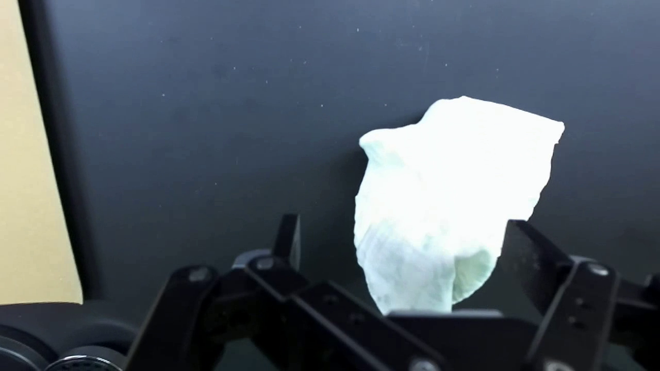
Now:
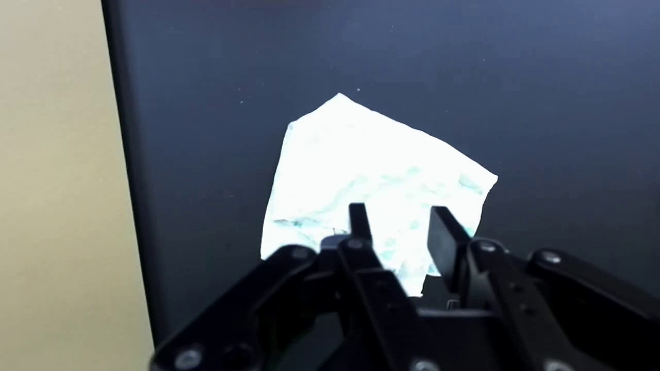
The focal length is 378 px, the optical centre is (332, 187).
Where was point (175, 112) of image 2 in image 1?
out of view
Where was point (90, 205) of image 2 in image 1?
out of view
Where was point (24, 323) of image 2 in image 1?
out of view
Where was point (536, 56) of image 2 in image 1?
out of view
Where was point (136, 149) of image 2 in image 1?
[41, 30]
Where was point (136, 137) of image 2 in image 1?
[40, 15]
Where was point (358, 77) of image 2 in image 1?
out of view
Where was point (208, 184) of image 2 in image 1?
[131, 79]
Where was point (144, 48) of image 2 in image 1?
out of view
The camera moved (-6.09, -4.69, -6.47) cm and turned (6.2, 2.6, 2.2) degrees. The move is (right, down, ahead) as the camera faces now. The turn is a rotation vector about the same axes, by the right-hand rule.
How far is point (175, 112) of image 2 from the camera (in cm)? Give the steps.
In image 1: out of view, so can't triangulate
Estimated depth ≈ 37.0 cm
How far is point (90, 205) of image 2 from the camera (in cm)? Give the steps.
In image 1: out of view, so can't triangulate
Estimated depth ≈ 36.5 cm
